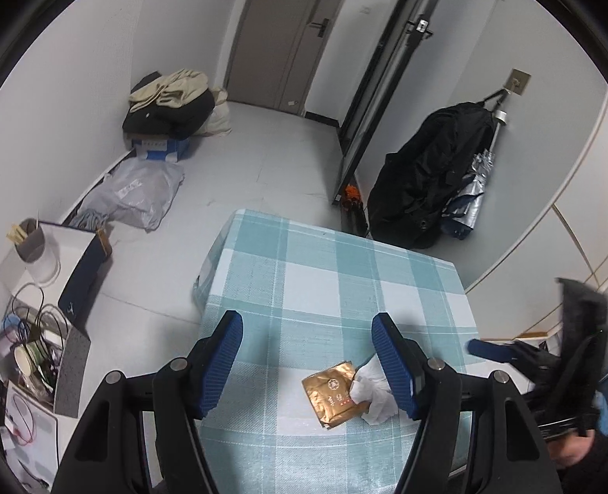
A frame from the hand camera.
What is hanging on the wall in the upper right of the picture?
It is a black bag, with something silvery hanging beside it.
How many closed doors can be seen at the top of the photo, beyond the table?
One door.
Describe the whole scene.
A gripper with blue pads reaches over a table with a checked cloth, where a small packet and something crumpled lie. Behind it is a pale tiled floor with bags and a pile of things by the wall, and a door at the far end. A dark bag hangs on the right, and an open box of cables and small items sits on the left.
From where this photo was taken, how far away is the surface at (334, 415)? Roughly is fine.
Around 8 in.
Depth comparison between the surface at (343, 166) and the crumpled white tissue at (374, 397): which is farther?
The surface at (343, 166).
How far does the gold foil wrapper at (332, 393) sit from the surface at (247, 147)? Roughly is fine.
Around 58 in.
